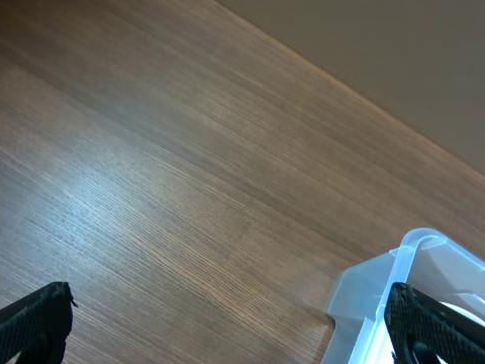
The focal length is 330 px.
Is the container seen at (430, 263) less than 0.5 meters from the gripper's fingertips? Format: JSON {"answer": true}
